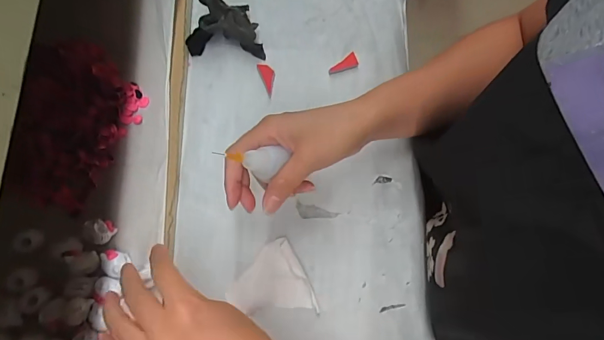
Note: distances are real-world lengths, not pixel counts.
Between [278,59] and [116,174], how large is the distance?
0.20 meters

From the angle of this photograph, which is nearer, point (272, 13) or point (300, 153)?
point (300, 153)

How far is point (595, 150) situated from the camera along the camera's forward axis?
0.615 feet

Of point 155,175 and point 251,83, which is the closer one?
point 155,175

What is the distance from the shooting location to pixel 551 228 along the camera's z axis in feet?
0.62

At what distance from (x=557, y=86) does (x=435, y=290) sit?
0.539ft

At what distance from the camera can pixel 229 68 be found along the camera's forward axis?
0.42 meters

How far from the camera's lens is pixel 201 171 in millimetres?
387

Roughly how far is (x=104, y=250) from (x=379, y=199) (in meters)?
0.26

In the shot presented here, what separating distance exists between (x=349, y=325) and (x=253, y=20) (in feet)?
1.08

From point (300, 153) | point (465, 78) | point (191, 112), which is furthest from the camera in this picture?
point (191, 112)

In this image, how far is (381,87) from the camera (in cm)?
31.9

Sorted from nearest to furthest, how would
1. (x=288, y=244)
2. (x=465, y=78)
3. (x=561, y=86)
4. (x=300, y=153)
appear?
(x=561, y=86), (x=300, y=153), (x=465, y=78), (x=288, y=244)

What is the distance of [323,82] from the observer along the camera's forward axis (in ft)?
1.35

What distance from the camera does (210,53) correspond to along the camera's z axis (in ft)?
1.42

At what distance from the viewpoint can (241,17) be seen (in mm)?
419

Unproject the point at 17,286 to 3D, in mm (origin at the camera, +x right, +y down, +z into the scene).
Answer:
(-246, 101, 332)

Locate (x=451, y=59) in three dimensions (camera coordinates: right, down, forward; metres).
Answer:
(0.132, -0.097, 0.339)

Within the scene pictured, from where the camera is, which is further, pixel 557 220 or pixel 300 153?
pixel 300 153

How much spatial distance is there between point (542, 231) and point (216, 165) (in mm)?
292

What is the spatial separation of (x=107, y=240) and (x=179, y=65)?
19.2 cm

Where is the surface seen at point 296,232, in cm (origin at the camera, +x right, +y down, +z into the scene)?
(-0.5, 5.9, 36.1)

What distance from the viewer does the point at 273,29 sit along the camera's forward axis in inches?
16.96
